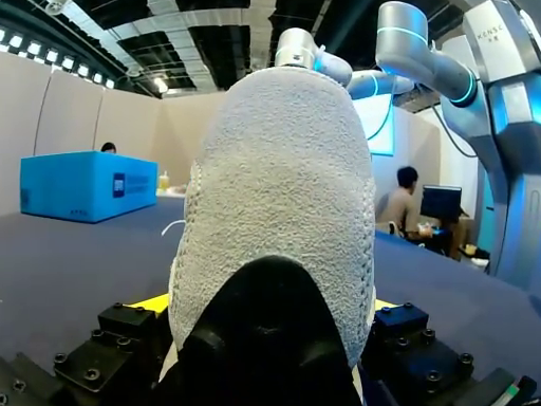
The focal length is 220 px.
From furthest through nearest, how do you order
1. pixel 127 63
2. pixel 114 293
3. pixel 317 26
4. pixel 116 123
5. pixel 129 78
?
pixel 129 78, pixel 127 63, pixel 317 26, pixel 116 123, pixel 114 293

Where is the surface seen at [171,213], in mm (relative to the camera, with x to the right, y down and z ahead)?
(-261, 25, 551)

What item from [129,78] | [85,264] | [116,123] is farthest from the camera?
[129,78]

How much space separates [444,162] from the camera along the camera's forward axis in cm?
236.4

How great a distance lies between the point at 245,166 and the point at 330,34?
4.80 meters

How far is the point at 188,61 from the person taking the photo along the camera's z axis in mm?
4308

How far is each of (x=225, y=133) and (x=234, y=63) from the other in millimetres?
5769

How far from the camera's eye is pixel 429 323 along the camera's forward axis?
12.5 cm

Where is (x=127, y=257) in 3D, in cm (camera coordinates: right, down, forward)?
(-16.4, 6.2, 21.4)

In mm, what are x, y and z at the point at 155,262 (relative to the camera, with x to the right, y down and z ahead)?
(-125, 65, 215)

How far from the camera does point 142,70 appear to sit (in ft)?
14.49

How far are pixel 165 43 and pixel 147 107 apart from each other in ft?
9.85

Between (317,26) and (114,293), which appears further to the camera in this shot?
(317,26)

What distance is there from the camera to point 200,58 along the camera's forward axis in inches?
165.01

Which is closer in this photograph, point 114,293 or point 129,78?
point 114,293

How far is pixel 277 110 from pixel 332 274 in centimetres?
5.7

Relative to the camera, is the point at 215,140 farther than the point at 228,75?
No

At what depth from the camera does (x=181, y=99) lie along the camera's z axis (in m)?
2.35

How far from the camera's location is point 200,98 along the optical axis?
2.33 m

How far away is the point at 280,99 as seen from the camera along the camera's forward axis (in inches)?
2.92

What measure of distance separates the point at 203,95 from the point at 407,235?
257.9 centimetres

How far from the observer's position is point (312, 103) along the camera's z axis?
0.247 ft
